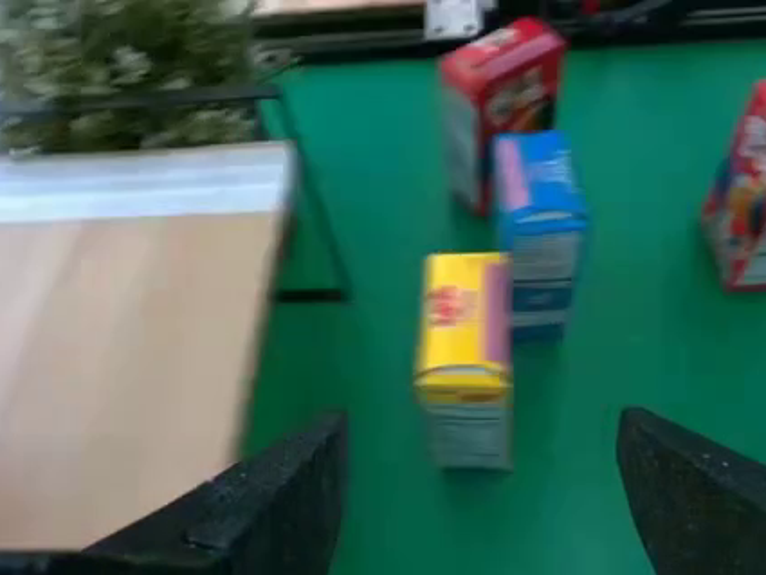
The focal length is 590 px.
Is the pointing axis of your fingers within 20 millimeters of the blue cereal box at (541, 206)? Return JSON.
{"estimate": false}
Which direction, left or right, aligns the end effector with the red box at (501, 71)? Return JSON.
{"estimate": "right"}
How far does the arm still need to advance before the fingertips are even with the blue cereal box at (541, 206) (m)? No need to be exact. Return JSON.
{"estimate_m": 0.21}
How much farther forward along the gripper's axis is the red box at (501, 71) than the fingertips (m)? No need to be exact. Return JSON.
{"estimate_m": 0.30}
